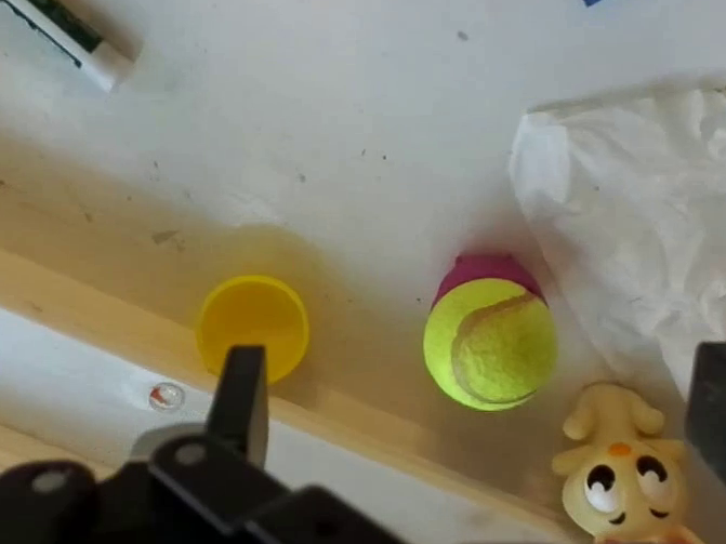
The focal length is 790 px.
### Distance of the spot at pixel <152, 193> relative to the spot at pixel <536, 302>?
a) 0.205 m
b) 0.063 m
c) 0.114 m
a

### Would you say the spot at pixel <265, 521> is behind the spot at pixel <152, 193>, depth-wise, from the camera's view?
a) Yes
b) No
b

### Order the spot at pixel <566, 331> and the spot at pixel <536, 302> by distance to the camera: which is closest?
a) the spot at pixel <566, 331>
b) the spot at pixel <536, 302>
b

### What's the z-distance of the spot at pixel <537, 515> from the camera?
a) 0.042 m
b) 0.200 m
c) 0.438 m
d) 0.091 m
c

### What distance separates the spot at pixel <645, 363> from the camera?
a) 0.713 m
b) 1.915 m
c) 1.168 m
d) 0.435 m
d

### what is distance between the spot at pixel <537, 515> and the spot at pixel <566, 331>
a) 0.102 m
b) 0.473 m
c) 0.047 m
d) 0.219 m
a

